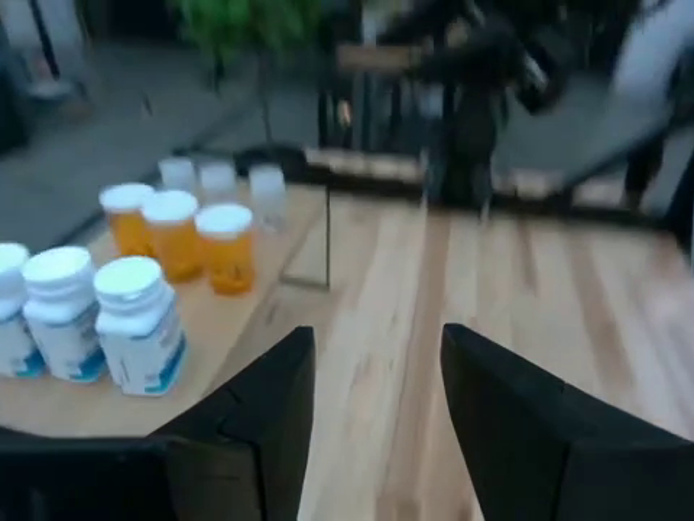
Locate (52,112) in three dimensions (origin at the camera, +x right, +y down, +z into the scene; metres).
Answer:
(-2.030, -1.023, 3.159)

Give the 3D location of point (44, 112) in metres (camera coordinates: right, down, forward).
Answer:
(-2.091, -1.023, 3.158)

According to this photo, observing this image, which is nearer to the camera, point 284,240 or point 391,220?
point 284,240

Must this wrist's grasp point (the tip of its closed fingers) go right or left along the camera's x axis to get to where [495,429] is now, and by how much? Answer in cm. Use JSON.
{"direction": "right", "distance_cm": 1.7}

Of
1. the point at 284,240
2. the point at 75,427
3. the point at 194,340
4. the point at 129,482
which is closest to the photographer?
the point at 129,482

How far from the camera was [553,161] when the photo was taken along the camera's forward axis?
8.887 ft

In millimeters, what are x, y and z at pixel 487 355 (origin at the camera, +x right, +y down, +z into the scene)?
(26, 18, 87)

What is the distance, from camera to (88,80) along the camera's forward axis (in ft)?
11.600

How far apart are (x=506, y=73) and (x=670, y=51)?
14.212 ft

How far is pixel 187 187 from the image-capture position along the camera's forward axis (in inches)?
19.12

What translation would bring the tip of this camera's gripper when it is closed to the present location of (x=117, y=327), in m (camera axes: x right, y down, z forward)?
(-0.141, 0.019, 0.160)

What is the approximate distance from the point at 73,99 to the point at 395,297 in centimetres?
355.7

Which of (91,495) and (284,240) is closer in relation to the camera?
(91,495)

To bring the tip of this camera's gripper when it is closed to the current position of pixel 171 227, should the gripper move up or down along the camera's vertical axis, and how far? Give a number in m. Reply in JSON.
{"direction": "up", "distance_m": 0.046}

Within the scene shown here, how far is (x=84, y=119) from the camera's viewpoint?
315.3 cm

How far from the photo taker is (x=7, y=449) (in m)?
0.035

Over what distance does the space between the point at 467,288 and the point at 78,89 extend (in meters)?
3.699

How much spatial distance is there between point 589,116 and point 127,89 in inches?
134.65

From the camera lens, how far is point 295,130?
118.22 inches

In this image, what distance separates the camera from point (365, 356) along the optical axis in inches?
21.52

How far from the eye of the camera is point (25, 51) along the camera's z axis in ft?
10.716

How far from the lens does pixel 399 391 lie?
506 mm

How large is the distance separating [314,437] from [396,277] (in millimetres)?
289

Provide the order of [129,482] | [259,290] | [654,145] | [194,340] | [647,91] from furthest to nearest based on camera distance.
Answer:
[647,91] → [654,145] → [259,290] → [194,340] → [129,482]

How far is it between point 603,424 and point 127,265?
11.06 inches

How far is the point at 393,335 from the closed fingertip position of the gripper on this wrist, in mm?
475
